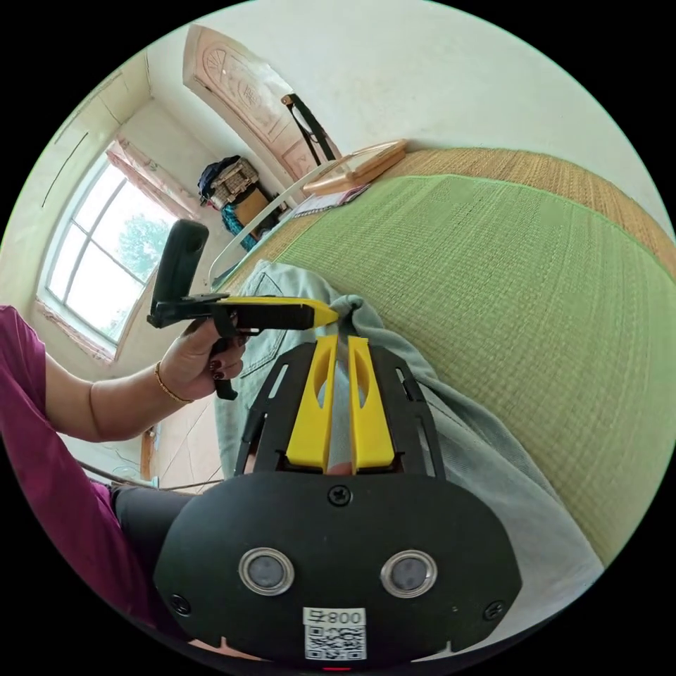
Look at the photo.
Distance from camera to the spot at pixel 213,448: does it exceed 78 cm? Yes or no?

yes

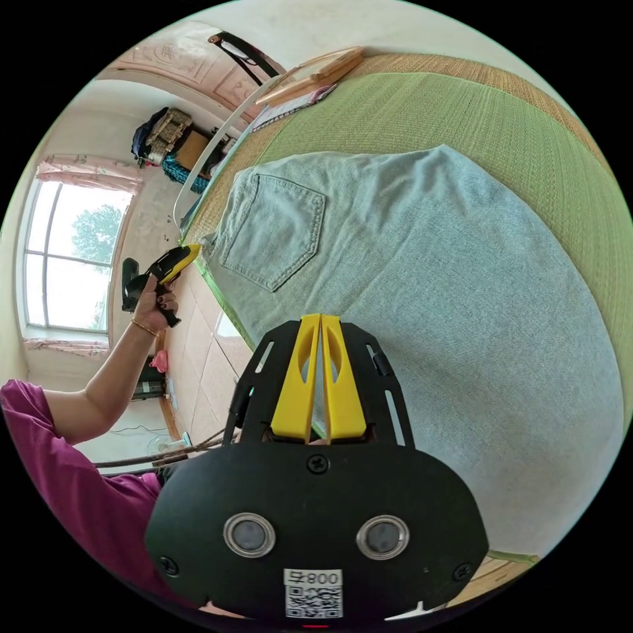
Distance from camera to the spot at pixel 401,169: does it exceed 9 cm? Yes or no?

yes

